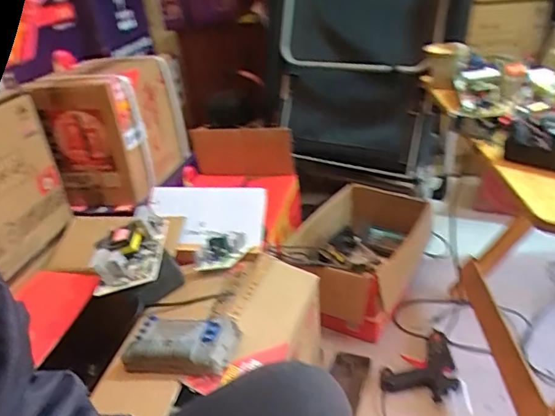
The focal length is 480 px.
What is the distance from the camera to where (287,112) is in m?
1.44

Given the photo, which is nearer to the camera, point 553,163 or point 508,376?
point 553,163

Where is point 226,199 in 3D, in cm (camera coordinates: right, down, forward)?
(-10.7, -1.9, 102.0)

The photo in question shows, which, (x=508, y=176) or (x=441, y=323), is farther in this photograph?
(x=441, y=323)

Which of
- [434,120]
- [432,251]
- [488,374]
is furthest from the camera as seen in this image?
[432,251]

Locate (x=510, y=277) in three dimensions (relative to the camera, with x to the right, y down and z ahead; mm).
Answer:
(678, 203, 1361)

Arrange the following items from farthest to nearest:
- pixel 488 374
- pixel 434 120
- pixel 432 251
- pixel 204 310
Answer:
pixel 432 251
pixel 434 120
pixel 488 374
pixel 204 310

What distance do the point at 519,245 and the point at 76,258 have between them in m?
1.11

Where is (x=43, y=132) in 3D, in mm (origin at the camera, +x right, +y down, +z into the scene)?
(-479, -154, 1002)

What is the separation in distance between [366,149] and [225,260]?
609mm

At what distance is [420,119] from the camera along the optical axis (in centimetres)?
119.1

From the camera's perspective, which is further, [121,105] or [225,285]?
[121,105]

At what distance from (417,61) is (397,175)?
1.128ft

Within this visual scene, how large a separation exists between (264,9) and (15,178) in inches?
33.28

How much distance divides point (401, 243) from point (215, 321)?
718 millimetres

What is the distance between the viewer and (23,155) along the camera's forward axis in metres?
0.94

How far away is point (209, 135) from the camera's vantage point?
1.25 m

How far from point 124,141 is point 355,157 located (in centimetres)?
62.6

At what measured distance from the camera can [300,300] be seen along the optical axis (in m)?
0.86

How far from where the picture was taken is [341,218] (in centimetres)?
131.3

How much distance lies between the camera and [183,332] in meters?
0.69

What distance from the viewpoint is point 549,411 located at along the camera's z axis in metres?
0.76

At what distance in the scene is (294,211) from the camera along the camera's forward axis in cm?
120.8
